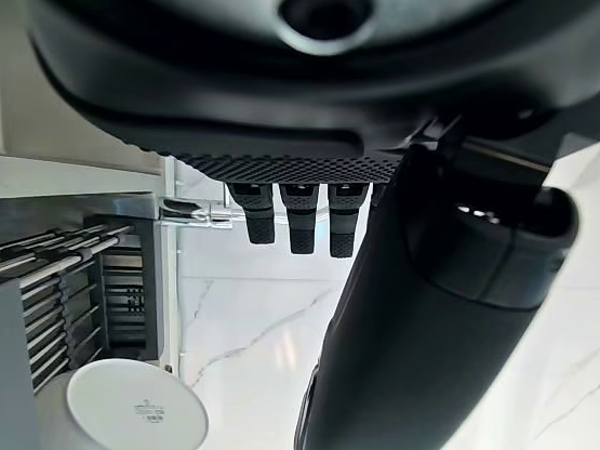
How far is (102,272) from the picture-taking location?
0.455m

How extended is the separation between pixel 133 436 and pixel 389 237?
340 millimetres

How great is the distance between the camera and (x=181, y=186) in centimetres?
49.0

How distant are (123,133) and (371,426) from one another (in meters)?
0.085

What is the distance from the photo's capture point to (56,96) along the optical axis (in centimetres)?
44.4

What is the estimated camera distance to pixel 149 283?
1.554 ft

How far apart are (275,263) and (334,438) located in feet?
1.820

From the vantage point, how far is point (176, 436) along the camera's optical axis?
1.034 ft

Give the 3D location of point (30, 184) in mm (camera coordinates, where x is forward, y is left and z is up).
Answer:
(186, 141, 21)

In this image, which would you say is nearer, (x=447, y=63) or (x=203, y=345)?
(x=447, y=63)

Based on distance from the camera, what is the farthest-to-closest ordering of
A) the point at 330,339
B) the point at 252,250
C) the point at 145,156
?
the point at 252,250 > the point at 145,156 > the point at 330,339

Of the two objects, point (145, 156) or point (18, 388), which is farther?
point (145, 156)

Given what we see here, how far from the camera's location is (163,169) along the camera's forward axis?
45.7 centimetres

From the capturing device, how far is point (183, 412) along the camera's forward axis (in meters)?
0.336

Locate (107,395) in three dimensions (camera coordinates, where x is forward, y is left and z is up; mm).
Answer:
(310, 178, -158)

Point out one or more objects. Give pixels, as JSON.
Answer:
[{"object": "dish", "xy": [125, 412]}]

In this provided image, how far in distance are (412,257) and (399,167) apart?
19 millimetres

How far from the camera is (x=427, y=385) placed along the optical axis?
6.9 cm
